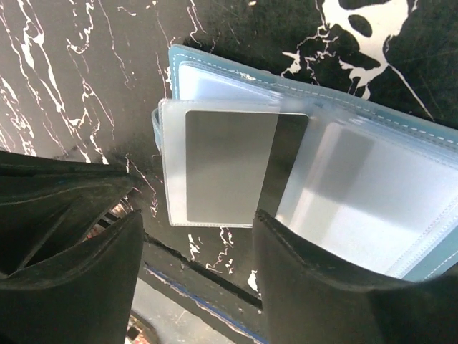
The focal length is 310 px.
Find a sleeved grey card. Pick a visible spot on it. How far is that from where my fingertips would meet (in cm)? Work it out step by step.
Where the fingertips would meet: pixel (196, 215), depth ≈ 14.9 cm
Sleeved grey card: pixel (229, 168), depth ≈ 15.9 cm
Ahead = object depth − fingertip depth = 15.9 − 14.9 = 1.0 cm
Right of the fingertips ≈ 1.6 cm
Down from the fingertips ≈ -2.2 cm
Straight-line distance = √(ahead² + right² + down²) = √(1.0² + 1.6² + (-2.2)²) = 2.9 cm
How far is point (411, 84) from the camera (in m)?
0.111
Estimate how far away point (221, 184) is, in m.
0.167
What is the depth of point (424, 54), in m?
0.103
